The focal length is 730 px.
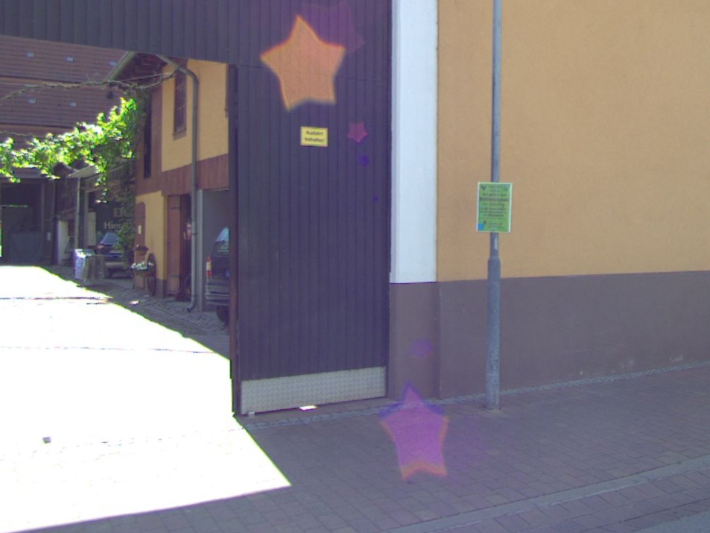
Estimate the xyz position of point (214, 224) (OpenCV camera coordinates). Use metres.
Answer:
(-2.74, -0.80, 14.43)

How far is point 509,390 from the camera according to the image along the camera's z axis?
23.4 ft

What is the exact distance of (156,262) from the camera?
17.9 metres

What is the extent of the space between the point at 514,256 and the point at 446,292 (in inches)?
36.3

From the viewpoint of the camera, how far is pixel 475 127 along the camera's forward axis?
700 centimetres

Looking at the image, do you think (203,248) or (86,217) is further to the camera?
(86,217)

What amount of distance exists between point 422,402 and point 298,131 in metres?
2.61

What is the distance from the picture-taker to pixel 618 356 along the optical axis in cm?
804

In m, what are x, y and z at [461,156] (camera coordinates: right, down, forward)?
(1.01, -1.00, 6.89)

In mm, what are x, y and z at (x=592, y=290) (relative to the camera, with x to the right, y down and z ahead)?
(2592, 252, 7898)

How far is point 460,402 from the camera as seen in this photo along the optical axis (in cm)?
692

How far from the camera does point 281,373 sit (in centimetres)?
624

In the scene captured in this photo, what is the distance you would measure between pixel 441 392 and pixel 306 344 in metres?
1.38

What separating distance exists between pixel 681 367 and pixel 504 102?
3.87 meters

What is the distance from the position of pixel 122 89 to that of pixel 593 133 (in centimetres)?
493

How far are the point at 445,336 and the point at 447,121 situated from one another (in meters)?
1.93

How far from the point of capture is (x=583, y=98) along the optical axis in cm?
774

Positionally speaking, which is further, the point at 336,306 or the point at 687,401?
the point at 687,401

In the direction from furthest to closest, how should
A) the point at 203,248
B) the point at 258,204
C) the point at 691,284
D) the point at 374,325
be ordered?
the point at 203,248 → the point at 691,284 → the point at 374,325 → the point at 258,204

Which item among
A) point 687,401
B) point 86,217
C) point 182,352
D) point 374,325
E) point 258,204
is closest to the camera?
point 258,204

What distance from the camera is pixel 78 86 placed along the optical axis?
546 cm

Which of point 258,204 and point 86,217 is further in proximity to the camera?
point 86,217

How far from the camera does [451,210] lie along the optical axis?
6.84 meters
